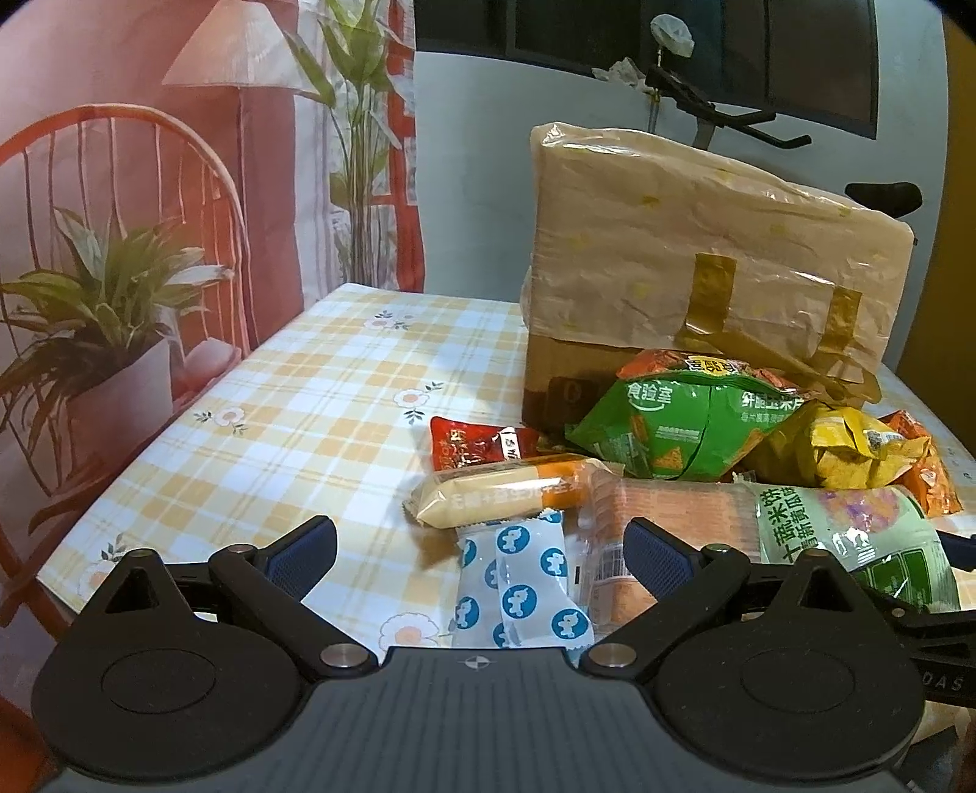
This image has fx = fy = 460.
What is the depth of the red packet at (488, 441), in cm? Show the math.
Real span ≈ 7.9 cm
Edge pixels: (431, 444), (538, 439)
Span in pixels = sqrt((538 - 431)^2 + (444 - 439)^2) = 107 px
Distance = focal length * real span / span in pixels = 460 * 7.9 / 107 = 34.0 cm
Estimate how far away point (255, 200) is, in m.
0.459
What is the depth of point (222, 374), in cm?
48.1
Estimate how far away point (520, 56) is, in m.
1.152
